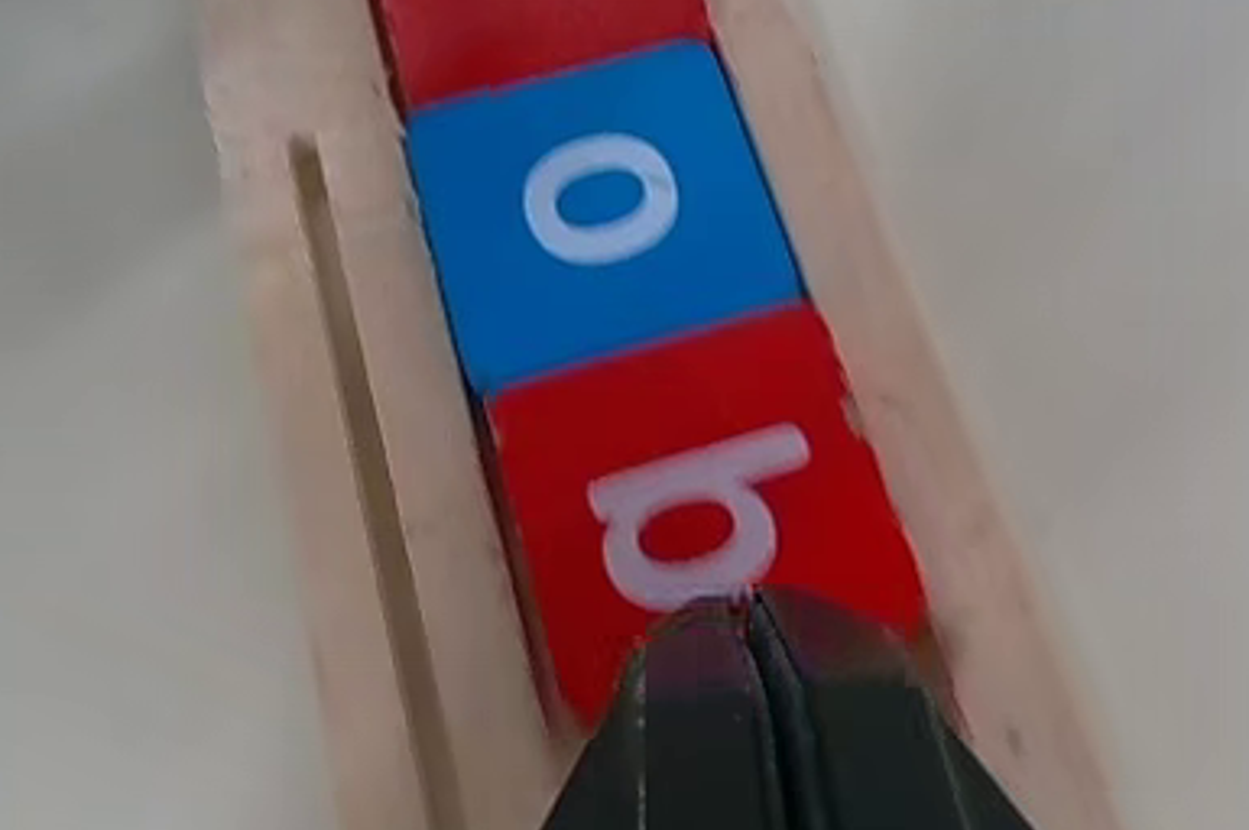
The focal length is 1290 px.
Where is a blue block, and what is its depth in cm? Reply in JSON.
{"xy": [601, 215], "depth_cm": 11.8}
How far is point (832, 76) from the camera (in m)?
0.136
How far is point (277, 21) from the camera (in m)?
0.140
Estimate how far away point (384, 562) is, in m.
0.118
